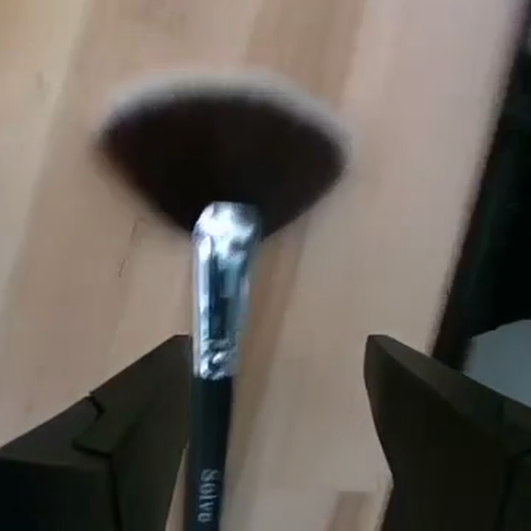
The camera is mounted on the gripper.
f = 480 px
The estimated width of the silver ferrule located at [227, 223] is 15 mm.
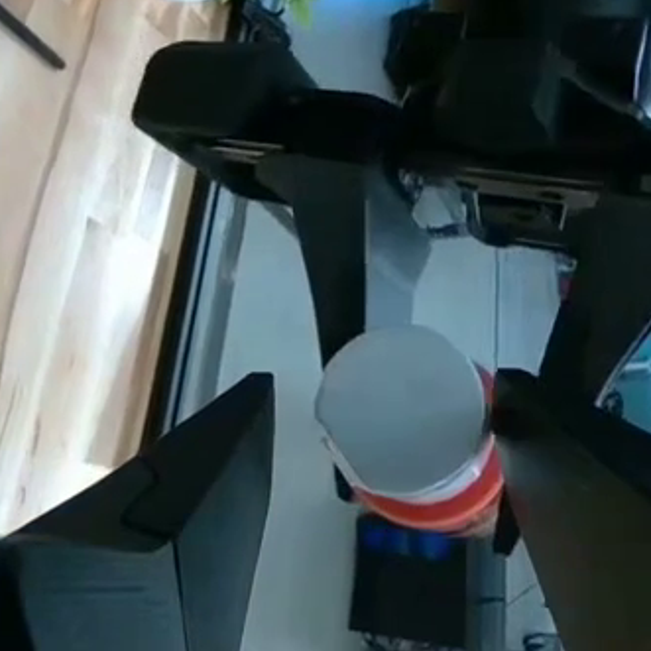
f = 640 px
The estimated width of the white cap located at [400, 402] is 26 mm.
